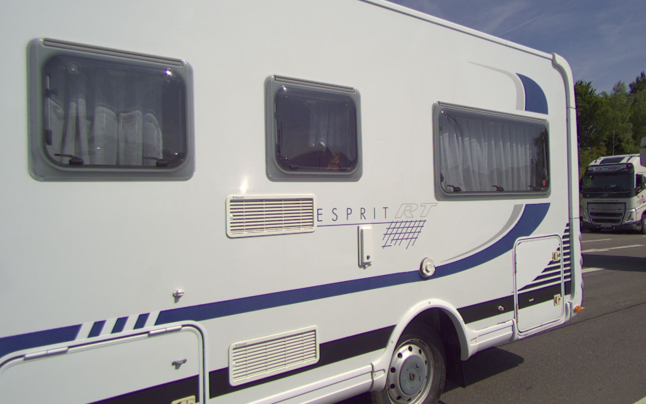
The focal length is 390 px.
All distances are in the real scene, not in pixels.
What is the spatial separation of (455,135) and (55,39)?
239 centimetres

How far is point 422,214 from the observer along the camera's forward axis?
8.05 feet

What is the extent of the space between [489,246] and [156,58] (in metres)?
2.41

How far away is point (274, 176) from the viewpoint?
6.25ft

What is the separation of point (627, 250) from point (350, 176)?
12.9 metres

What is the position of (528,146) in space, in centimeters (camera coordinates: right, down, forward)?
(173, -45, 333)

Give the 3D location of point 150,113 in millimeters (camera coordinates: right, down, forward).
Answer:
(-757, -375, 1729)

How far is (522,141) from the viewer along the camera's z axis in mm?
3286

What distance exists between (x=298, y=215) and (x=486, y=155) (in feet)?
5.76

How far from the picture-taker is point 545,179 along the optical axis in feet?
10.8

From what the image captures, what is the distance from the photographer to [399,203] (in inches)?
92.3

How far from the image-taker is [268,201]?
192 cm

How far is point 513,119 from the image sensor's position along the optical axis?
3.04 meters

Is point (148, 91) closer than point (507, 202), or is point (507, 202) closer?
point (148, 91)

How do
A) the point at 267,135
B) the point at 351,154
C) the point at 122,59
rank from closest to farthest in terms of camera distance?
1. the point at 122,59
2. the point at 267,135
3. the point at 351,154

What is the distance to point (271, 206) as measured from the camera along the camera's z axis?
1949 millimetres

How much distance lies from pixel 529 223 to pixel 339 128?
1.81 meters

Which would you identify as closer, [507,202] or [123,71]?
[123,71]

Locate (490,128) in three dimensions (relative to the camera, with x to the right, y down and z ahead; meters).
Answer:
(1.31, -0.55, 3.06)

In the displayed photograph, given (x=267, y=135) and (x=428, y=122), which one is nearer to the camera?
(x=267, y=135)

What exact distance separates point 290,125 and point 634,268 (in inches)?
335

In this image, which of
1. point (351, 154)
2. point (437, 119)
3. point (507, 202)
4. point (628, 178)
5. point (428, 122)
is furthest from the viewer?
point (628, 178)

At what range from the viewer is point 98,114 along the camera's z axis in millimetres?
1607
